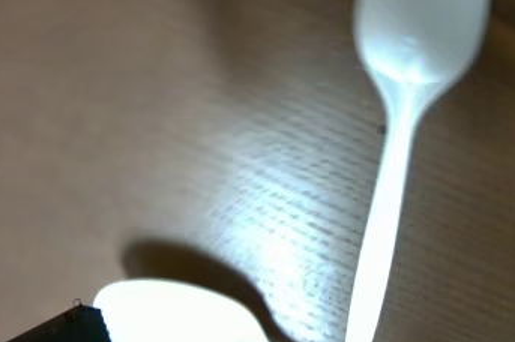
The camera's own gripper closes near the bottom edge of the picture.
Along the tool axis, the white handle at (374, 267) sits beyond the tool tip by 71 mm.
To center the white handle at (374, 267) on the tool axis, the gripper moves 16 mm right and 40 mm down.
